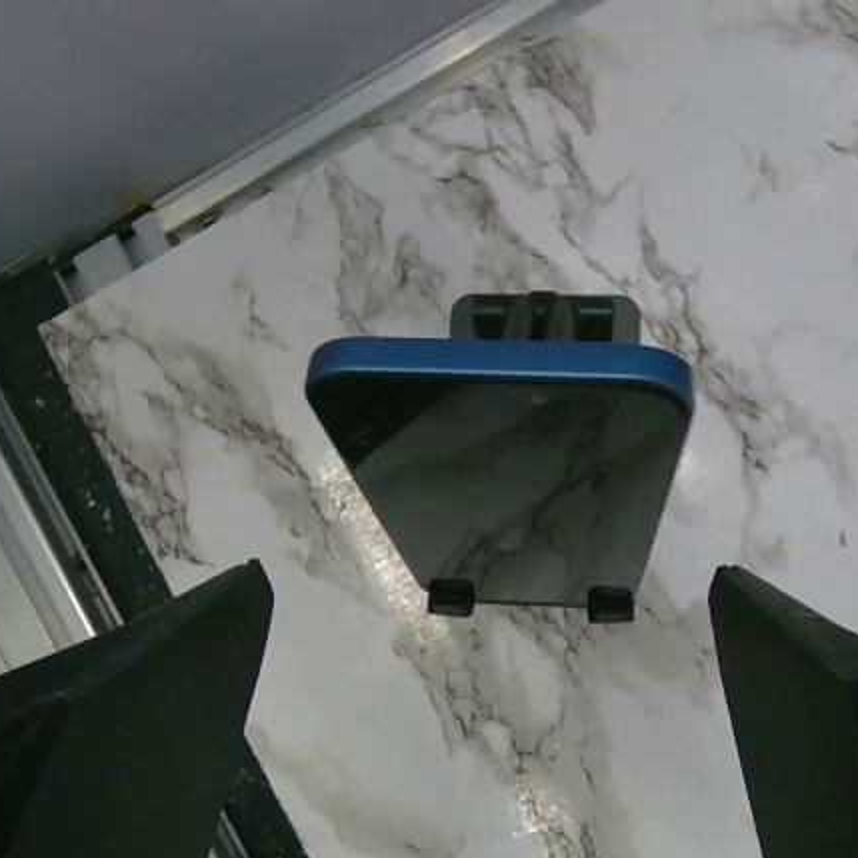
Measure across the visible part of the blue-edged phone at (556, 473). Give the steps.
True size ≈ 7.0 cm
Edge pixels: (347, 464), (671, 478)
Apparent size = √((671 − 347)² + (478 − 464)²) = 324 px
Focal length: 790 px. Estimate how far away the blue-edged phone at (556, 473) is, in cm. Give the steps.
Distance = focal length × true size ÷ apparent size = 790 × 7.0 ÷ 324 = 17.1 cm
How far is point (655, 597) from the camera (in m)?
0.294
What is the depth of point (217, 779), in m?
0.125
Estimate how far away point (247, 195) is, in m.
0.325
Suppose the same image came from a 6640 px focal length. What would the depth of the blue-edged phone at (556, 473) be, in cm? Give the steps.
Distance = focal length × true size ÷ apparent size = 6640 × 7.0 ÷ 324 = 143.5 cm
